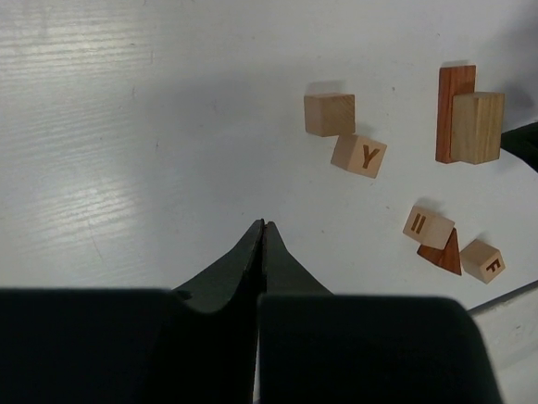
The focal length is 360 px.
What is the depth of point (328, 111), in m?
0.274
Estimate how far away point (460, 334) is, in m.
0.031
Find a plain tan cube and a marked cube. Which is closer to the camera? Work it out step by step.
Plain tan cube: pixel (329, 112), depth ≈ 27.4 cm
Marked cube: pixel (483, 261), depth ≈ 38.3 cm
Depths: 27.4 < 38.3
Closer: plain tan cube
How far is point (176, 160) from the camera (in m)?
0.272
